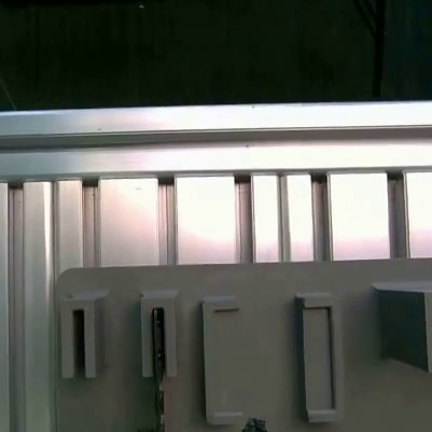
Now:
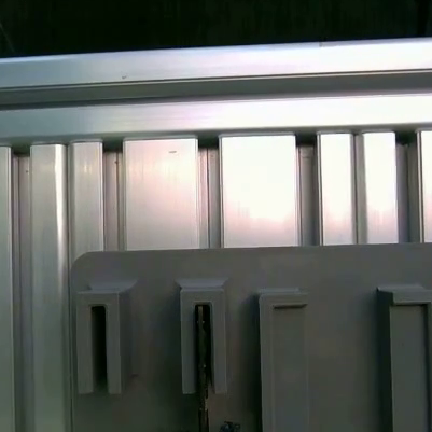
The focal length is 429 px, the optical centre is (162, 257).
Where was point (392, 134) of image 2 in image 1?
[308, 176]
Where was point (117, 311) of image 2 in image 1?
[93, 314]
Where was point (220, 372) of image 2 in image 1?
[172, 360]
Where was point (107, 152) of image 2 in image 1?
[85, 187]
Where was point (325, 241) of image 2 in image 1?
[257, 259]
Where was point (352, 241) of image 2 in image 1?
[279, 260]
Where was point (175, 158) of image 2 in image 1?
[140, 194]
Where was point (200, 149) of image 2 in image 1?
[160, 186]
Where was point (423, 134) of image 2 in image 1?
[332, 176]
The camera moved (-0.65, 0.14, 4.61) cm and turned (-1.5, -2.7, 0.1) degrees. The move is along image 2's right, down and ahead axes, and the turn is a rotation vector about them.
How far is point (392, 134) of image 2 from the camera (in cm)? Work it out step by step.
In image 1: (308, 176)
Lens distortion: small
Corrected for the turn = (308, 176) rotated by (1.5, 2.7, -0.1) degrees = (332, 163)
Shift in x = 332 - 392 = -60 px
Pixels from centre = 332 - 162 = 170 px
Depth = (focal length * move right - pixels from centre * move ahead) / shift = (429 * (-0.65) - 170 * 4.61) / (-60) = (-278.85 - 783.7) / (-60) = -1062.55 / (-60) = 17.7 cm
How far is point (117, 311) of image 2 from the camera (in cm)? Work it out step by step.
In image 1: (93, 314)
Lens distortion: small
Corrected for the turn = (93, 314) rotated by (1.5, 2.7, -0.1) degrees = (114, 302)
Shift in y = 302 - 311 = -9 px, too small to triangulate
Depth ≈ 15.1 cm
